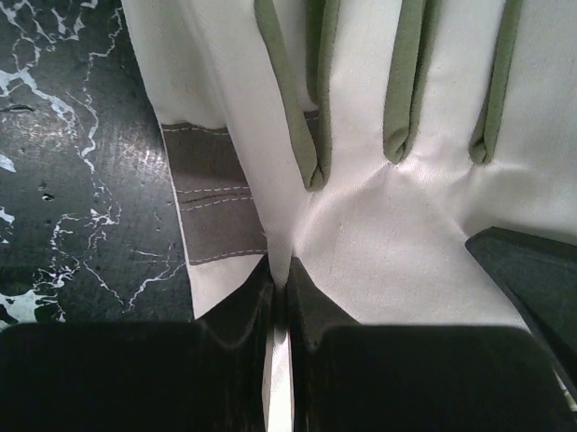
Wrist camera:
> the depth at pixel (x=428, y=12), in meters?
Somewhere near 0.121 m.
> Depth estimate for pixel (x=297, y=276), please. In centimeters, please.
Maybe 11.6 cm.
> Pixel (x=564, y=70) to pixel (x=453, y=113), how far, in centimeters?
Around 3.6 cm, point to point.
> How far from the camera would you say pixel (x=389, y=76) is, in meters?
Pixel (x=389, y=76) sits about 0.125 m away.
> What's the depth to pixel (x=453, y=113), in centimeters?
The depth is 13.4 cm.
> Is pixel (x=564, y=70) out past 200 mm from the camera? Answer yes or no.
no
